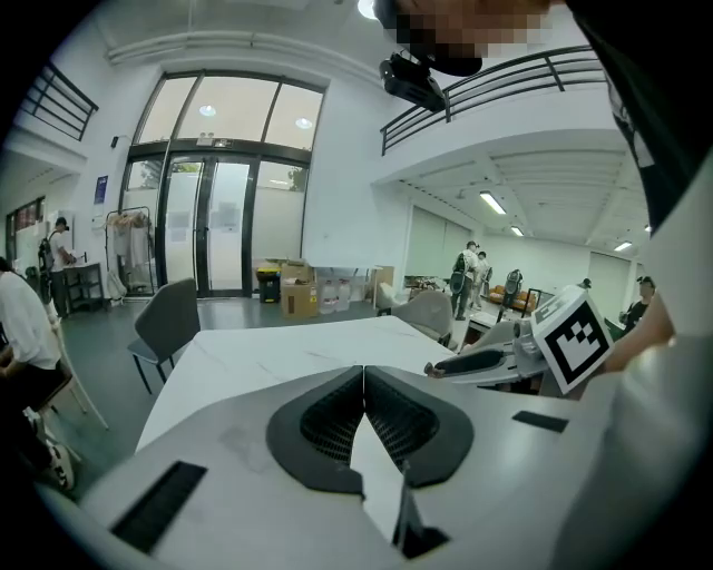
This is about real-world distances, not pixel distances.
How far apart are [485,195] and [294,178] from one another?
3.217m

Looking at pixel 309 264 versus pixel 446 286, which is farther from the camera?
pixel 446 286

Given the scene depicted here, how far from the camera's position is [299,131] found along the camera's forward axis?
2.258 metres

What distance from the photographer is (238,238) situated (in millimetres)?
2296

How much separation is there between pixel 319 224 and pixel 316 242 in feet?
0.999

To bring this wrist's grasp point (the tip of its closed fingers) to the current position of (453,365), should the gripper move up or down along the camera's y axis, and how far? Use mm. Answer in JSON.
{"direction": "down", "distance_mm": 52}

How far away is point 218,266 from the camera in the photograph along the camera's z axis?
7.328 ft

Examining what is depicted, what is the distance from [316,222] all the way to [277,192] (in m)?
0.844

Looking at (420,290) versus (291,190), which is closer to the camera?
(291,190)

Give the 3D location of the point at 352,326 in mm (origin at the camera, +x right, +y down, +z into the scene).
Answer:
(-21, 137, 532)

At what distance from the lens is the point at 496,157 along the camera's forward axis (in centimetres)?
156.3

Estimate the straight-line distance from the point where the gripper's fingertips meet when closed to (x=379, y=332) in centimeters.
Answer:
42.8

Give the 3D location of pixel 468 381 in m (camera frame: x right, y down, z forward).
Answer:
(0.108, 0.096, 0.136)

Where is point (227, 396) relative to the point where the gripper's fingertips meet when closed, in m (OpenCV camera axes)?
(-0.228, 0.136, 0.098)

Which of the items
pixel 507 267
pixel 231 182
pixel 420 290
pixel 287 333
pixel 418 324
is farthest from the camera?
pixel 507 267

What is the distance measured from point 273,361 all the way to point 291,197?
2.938 meters

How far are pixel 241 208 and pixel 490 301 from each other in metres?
6.948

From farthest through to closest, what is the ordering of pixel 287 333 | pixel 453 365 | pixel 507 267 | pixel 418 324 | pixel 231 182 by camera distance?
pixel 507 267
pixel 231 182
pixel 418 324
pixel 287 333
pixel 453 365

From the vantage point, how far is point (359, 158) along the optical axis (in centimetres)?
269.8

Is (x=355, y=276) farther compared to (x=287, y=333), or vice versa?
(x=355, y=276)

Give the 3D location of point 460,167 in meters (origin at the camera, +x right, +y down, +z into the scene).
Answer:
(1.578, -1.822, 2.066)

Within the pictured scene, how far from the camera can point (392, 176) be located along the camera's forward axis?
252.1 centimetres

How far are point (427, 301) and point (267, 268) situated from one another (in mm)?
2404

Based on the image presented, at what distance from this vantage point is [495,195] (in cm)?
258.0

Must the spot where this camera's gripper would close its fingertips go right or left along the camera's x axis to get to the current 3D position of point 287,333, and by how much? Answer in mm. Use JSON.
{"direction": "left", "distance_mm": 207}

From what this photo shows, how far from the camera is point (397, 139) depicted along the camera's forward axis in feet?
8.048

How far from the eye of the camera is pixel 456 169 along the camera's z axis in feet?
7.165
